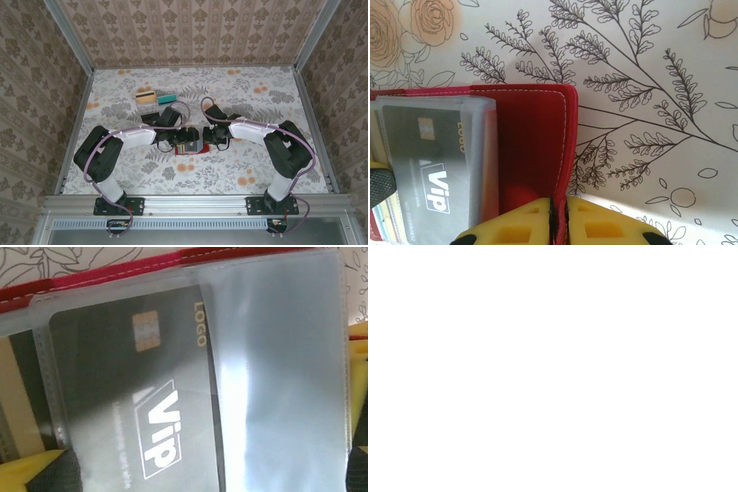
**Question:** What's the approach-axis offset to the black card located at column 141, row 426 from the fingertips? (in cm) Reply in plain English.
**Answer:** That'd be 1.4 centimetres.

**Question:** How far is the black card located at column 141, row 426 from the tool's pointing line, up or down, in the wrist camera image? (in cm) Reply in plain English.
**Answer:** Offset is 0.1 centimetres up.

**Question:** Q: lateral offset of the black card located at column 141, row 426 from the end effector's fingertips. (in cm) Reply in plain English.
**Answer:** That's 2.1 centimetres to the left.

